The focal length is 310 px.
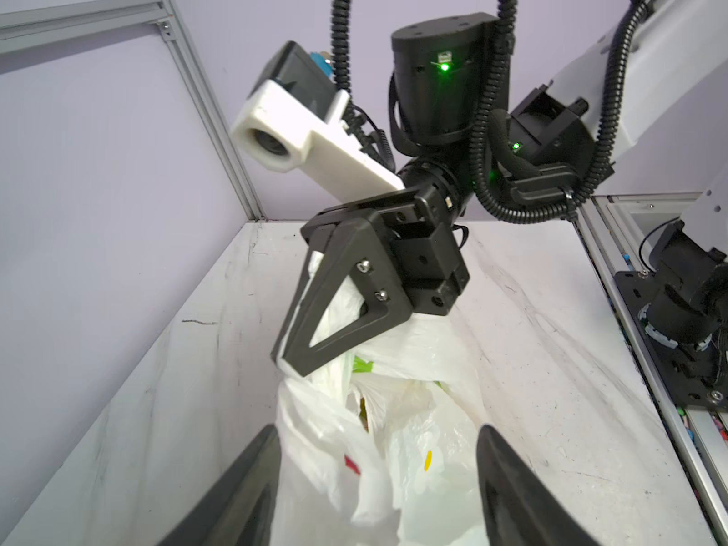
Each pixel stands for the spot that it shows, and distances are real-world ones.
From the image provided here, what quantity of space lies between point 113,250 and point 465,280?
53.6 cm

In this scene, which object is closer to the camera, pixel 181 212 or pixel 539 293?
pixel 539 293

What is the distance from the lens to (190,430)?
412 millimetres

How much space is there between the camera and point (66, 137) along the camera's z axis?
1.387 ft

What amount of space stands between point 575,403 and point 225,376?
18.26 inches

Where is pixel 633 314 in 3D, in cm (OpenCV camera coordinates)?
(37.9, 5.4, 40.9)

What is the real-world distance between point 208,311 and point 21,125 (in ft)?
1.035

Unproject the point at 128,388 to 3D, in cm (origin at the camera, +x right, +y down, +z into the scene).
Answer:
(-34.3, 15.8, 47.2)

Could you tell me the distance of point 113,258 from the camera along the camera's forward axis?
48.6 centimetres

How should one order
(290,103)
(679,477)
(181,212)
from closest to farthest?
(290,103), (679,477), (181,212)

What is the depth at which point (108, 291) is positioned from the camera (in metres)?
0.481

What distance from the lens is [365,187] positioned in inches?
7.09

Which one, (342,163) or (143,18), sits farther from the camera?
(143,18)

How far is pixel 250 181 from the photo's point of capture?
745 millimetres

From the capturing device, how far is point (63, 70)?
0.416 meters

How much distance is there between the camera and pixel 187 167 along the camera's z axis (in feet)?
2.004

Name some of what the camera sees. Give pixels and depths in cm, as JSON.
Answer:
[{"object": "plastic bag", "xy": [429, 365], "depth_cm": 20.9}]

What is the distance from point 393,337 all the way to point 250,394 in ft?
1.028
